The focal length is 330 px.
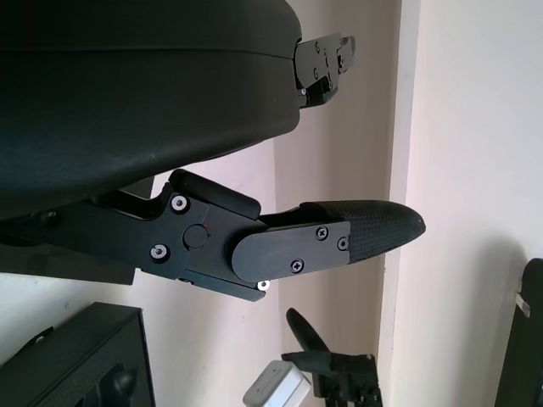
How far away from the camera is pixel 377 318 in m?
0.610

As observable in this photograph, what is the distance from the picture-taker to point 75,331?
0.173m

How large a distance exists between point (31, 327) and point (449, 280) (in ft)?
2.115

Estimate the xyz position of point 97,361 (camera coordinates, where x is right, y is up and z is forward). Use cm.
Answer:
(-8.4, -7.9, 16.2)

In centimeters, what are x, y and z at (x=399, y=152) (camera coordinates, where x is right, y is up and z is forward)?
(19.2, 7.3, 49.5)

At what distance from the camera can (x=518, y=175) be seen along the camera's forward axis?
543 millimetres

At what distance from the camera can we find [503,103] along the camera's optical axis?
508 millimetres

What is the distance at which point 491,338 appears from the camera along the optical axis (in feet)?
2.152

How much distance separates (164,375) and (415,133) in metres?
0.481

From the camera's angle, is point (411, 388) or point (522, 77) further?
point (411, 388)

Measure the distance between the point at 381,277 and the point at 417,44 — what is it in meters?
0.374

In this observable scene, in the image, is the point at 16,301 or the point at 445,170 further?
the point at 445,170

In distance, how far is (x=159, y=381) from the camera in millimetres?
275

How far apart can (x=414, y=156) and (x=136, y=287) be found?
469mm

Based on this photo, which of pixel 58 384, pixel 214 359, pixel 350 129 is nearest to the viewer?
pixel 58 384

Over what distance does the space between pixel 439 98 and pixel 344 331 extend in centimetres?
45.3

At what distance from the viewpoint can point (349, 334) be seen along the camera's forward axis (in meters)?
0.652

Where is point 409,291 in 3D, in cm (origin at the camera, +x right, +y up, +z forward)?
(26.4, -17.2, 62.9)

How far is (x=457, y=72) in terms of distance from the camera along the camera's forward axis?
497 millimetres

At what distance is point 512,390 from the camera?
647 mm

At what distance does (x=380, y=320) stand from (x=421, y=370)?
20.6cm

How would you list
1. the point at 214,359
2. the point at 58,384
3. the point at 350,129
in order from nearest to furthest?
the point at 58,384 < the point at 214,359 < the point at 350,129

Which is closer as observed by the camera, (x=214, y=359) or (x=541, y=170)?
(x=214, y=359)
